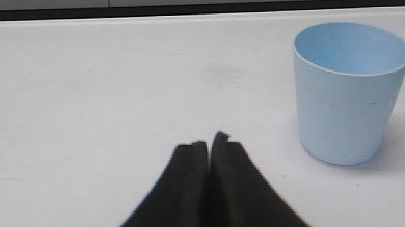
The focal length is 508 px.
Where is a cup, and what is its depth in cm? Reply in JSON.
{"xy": [349, 94], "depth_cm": 32.2}
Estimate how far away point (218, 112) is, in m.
0.416
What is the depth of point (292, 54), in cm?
49.3
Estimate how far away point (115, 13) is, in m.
0.583
